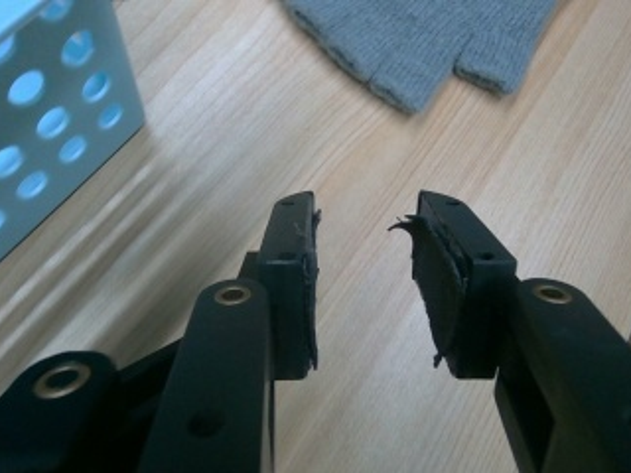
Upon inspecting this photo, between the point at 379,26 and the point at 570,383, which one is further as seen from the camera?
the point at 379,26

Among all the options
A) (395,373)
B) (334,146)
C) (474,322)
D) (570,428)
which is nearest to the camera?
(570,428)

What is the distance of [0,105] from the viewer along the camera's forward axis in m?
0.097

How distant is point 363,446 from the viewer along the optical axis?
141 mm

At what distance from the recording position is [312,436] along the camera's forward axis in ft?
0.457

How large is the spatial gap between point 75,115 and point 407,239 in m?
0.115

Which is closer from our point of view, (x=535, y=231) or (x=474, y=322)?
(x=474, y=322)

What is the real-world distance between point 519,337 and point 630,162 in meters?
0.173

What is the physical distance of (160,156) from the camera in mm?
158

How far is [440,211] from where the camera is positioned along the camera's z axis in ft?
0.318

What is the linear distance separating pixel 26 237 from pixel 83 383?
0.349 feet

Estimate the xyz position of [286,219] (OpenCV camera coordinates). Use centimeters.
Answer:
(-0.6, -0.4, 9.7)

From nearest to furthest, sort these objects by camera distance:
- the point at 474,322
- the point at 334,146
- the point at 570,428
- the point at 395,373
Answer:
the point at 570,428 → the point at 474,322 → the point at 395,373 → the point at 334,146

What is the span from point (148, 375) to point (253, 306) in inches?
0.77

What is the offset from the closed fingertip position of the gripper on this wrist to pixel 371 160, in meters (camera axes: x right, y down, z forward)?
(0.012, -0.026, 0.063)

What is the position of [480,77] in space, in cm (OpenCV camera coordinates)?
(7.2, -7.0, 18.3)

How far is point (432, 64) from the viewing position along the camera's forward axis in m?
0.178

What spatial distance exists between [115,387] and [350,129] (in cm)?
13.5

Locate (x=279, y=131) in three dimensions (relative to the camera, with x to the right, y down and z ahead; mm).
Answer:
(-14, -41, 168)

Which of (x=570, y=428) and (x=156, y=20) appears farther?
(x=156, y=20)

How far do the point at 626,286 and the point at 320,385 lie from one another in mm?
135

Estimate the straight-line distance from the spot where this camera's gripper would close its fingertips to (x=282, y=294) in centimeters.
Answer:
3.4

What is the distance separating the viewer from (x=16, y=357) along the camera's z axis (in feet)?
0.439

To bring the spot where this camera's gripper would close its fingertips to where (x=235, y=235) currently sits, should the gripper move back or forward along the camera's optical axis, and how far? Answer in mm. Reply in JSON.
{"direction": "forward", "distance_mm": 47}

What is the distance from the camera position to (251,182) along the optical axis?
0.526ft

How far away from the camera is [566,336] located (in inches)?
2.45

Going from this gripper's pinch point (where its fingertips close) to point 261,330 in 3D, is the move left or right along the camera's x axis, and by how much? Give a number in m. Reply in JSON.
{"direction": "left", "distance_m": 0.019}
